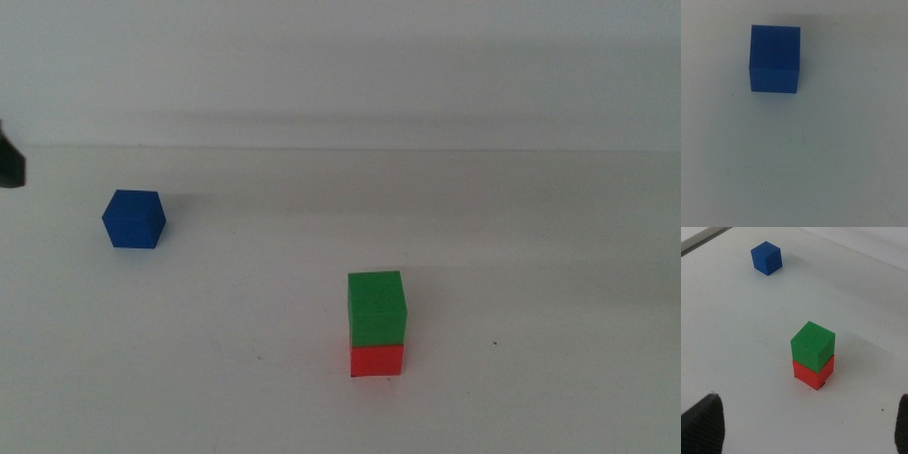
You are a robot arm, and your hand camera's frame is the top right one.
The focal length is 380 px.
Input: how wide the blue cube located at x=774, y=57 is, in cm?
Output: 4.8
Input: Find the distance between the blue cube located at x=774, y=57 and the camera. [cm]
Output: 37.3
